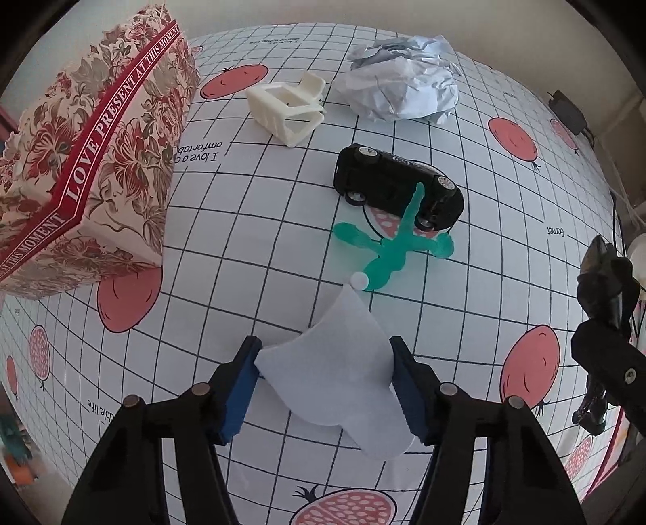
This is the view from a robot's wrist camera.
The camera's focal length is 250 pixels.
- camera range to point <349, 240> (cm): 13
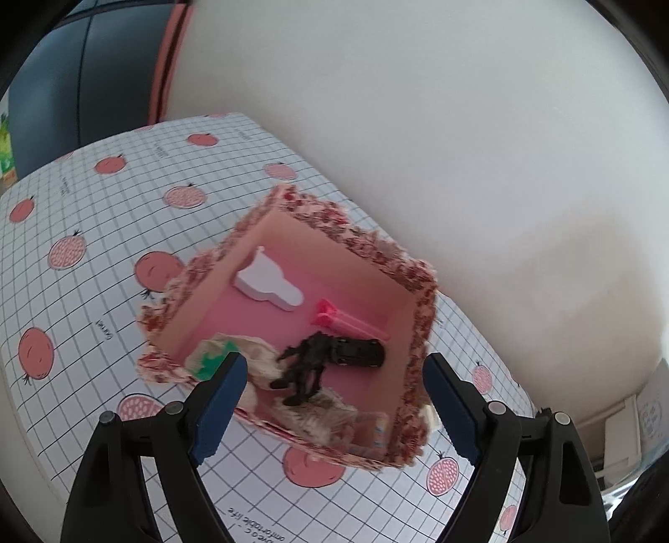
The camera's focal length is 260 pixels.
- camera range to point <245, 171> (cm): 45
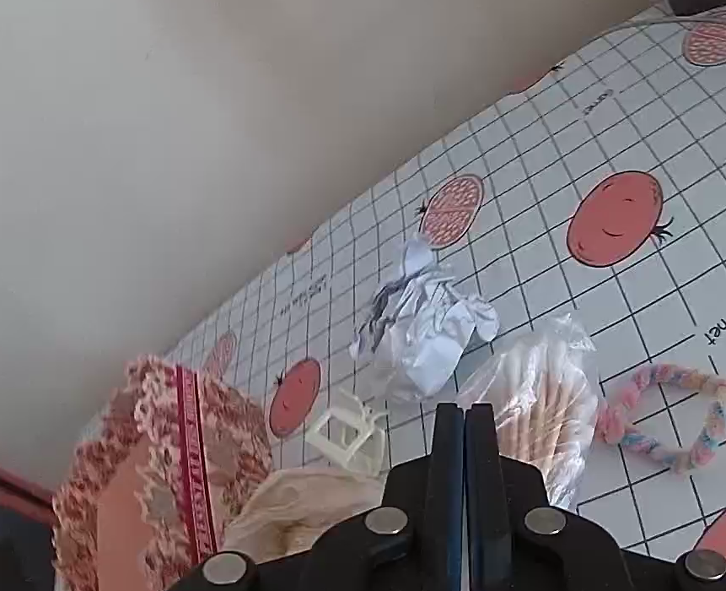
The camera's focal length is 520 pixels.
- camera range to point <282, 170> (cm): 58
